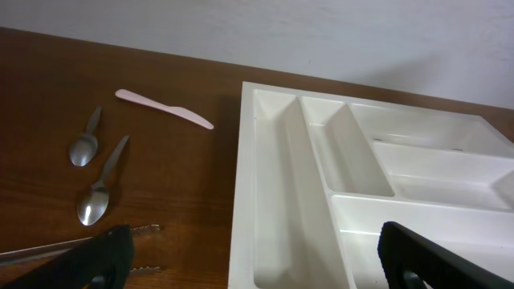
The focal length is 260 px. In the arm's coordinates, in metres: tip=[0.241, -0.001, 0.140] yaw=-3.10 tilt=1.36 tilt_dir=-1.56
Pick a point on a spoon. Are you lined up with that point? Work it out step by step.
Spoon: at (91, 205)
Where the gripper would land if it went straight down: below the picture
Gap right in the picture: about -0.140 m
Gap up in the picture: about 0.105 m
Picture right, in the arm's axes = (cos(yaw), sin(yaw)) = (cos(-3.10), sin(-3.10)) = (-0.999, -0.042)
Picture up, in the arm's axes = (-sin(yaw), cos(yaw)) = (0.042, -0.999)
Move = gap right * picture right + gap up * picture up = -0.140 * (-0.999, -0.042) + 0.105 * (0.042, -0.999) = (0.144, -0.099) m
Goal = tip + move = (0.241, -0.001) + (0.144, -0.099) = (0.385, -0.100) m
Distance to move = sqrt(0.144^2 + (-0.099)^2) = 0.175 m
Lined up (within 0.02 m)? 0.175 >= 0.02, so no
